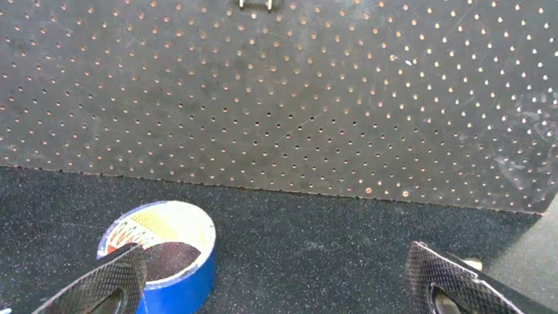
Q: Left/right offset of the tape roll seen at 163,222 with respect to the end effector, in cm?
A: Left: 11.2 centimetres
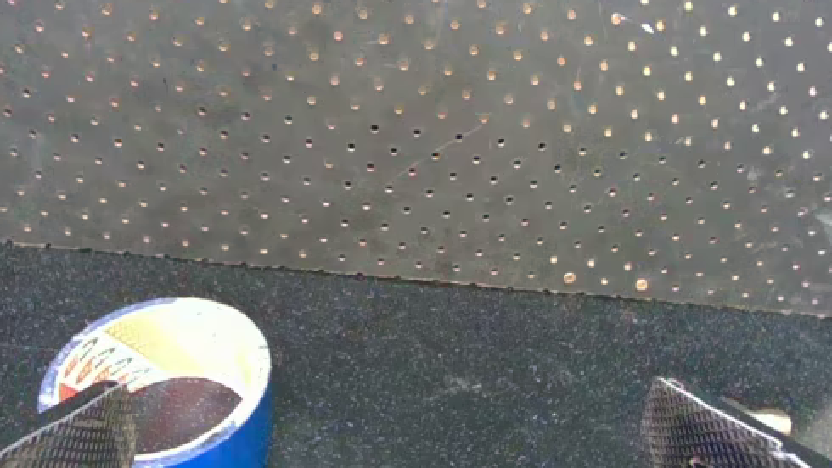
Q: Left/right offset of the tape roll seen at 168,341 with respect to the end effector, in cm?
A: Left: 11.2 centimetres
